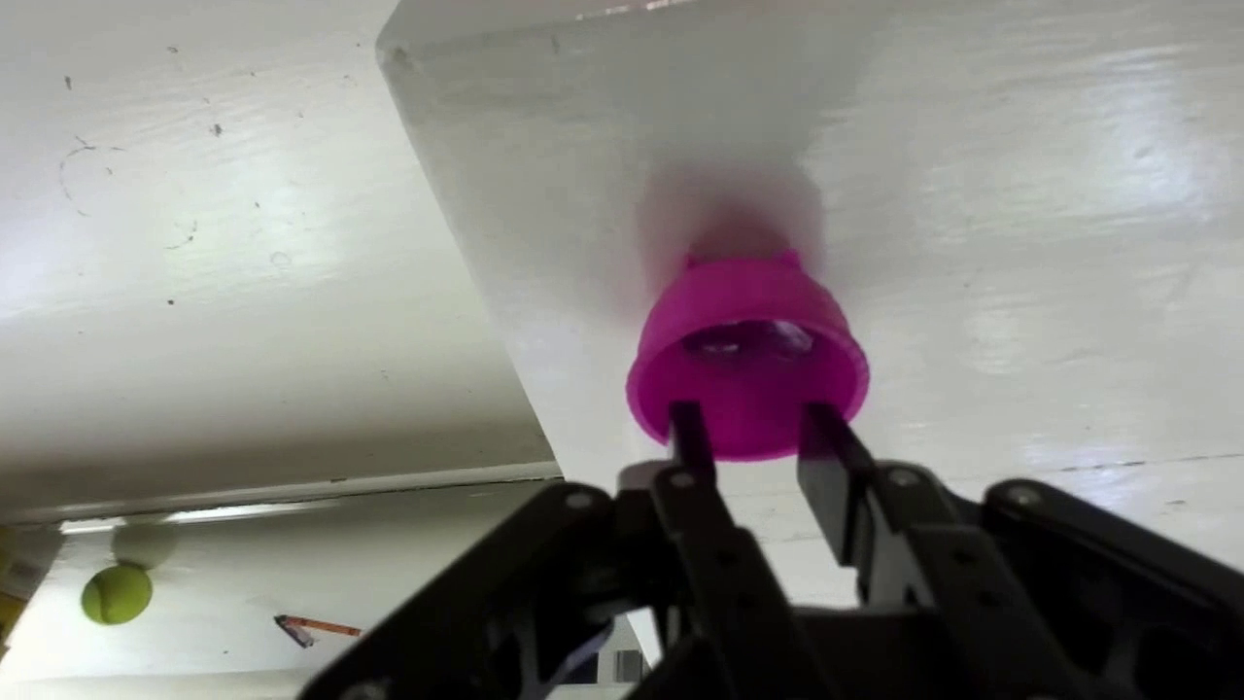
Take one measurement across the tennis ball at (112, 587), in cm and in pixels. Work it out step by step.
Actual size ≈ 6.3 cm
Opposite edges: (103, 569), (129, 621)
Size in the image = sqrt((129 - 103)^2 + (621 - 569)^2) = 58 px
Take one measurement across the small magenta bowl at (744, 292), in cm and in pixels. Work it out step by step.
Actual size ≈ 5.3 cm
Opposite edges: (630, 371), (859, 346)
Size in the image = sqrt((859 - 630)^2 + (371 - 346)^2) = 230 px
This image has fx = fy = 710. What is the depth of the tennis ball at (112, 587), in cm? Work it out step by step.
Depth = focal length * actual size / size in the image = 710 * 6.3 / 58 = 77.1 cm
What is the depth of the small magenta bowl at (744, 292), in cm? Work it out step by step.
Depth = focal length * actual size / size in the image = 710 * 5.3 / 230 = 16.4 cm
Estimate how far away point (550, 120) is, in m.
0.16
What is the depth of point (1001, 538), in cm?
11.8
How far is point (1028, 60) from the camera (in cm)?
14.8
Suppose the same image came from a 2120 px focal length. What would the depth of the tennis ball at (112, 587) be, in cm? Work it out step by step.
Depth = focal length * actual size / size in the image = 2120 * 6.3 / 58 = 230.3 cm
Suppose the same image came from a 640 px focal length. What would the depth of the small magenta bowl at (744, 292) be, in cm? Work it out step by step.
Depth = focal length * actual size / size in the image = 640 * 5.3 / 230 = 14.7 cm
